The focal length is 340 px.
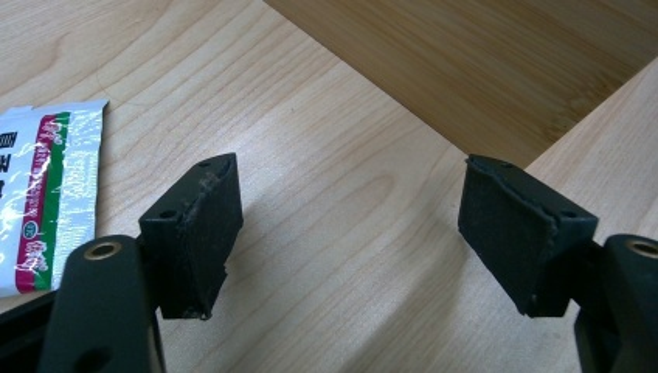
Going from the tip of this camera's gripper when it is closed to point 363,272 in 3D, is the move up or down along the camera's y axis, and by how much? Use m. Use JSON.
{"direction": "down", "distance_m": 0.023}

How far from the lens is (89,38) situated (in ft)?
0.435

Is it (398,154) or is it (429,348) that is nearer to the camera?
(429,348)

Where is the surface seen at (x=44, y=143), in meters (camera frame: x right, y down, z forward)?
(-0.087, -0.013, 0.102)

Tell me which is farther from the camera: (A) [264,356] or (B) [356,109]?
(B) [356,109]

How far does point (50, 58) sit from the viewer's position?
12.7 centimetres

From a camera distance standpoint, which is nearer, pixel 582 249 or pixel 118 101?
pixel 582 249

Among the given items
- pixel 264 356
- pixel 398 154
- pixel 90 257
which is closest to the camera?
pixel 90 257

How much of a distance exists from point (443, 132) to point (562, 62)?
0.149 ft

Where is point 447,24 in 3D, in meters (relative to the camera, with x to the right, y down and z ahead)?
(0.032, -0.045, 0.092)

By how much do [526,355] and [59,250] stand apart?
5.12 inches

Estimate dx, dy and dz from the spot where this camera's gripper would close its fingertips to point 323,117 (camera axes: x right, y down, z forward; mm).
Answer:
(-12, -27, 11)

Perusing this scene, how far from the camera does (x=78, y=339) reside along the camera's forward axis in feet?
0.146

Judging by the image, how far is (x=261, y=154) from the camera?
11.4cm

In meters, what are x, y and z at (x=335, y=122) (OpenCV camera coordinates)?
(0.002, -0.023, 0.122)

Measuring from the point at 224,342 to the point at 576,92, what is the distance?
10.7 cm

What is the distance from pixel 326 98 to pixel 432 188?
0.051 metres

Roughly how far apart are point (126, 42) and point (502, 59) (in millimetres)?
135

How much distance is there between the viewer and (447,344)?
0.301ft

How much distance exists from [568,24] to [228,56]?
111mm

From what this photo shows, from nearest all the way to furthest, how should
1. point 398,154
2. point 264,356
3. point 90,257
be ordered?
point 90,257 < point 264,356 < point 398,154

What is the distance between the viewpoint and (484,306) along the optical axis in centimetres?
9.7

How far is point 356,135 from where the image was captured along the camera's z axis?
119 mm

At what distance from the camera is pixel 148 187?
0.353ft

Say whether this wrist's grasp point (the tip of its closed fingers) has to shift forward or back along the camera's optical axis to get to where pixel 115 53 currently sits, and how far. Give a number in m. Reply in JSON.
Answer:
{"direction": "forward", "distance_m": 0.018}

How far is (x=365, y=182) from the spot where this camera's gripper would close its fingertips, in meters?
0.004

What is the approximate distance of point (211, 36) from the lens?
0.136 meters
